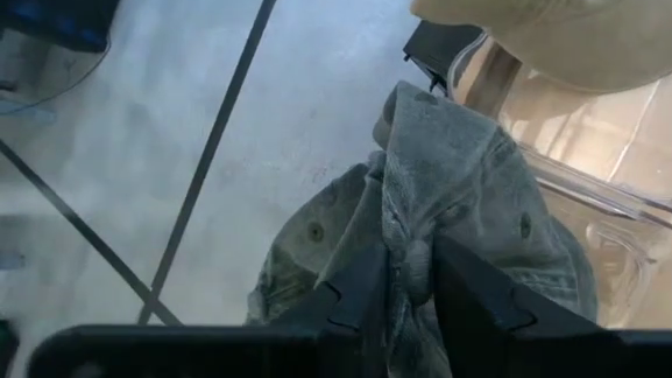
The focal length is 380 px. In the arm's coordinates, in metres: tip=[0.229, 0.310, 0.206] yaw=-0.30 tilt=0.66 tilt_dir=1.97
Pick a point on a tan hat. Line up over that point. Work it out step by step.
Tan hat: pixel (603, 29)
Going straight down, the gripper lands at: (411, 252)
Offset right in the picture ≈ 0.071 m
Offset up in the picture ≈ 0.131 m
Picture right, in the arm's axes = (cos(yaw), sin(yaw)) = (cos(-0.30), sin(-0.30)) = (0.955, -0.296)
Picture up, in the arm's axes = (-sin(yaw), cos(yaw)) = (0.296, 0.955)
Move = offset right * picture right + offset up * picture up = 0.071 * (0.955, -0.296) + 0.131 * (0.296, 0.955) = (0.107, 0.104) m
Goal = tip + move = (0.229, 0.310) + (0.107, 0.104) = (0.336, 0.414) m
Distance to move = sqrt(0.107^2 + 0.104^2) = 0.149 m
Lined up before moving (within 0.02 m)? 0.149 >= 0.02, so no
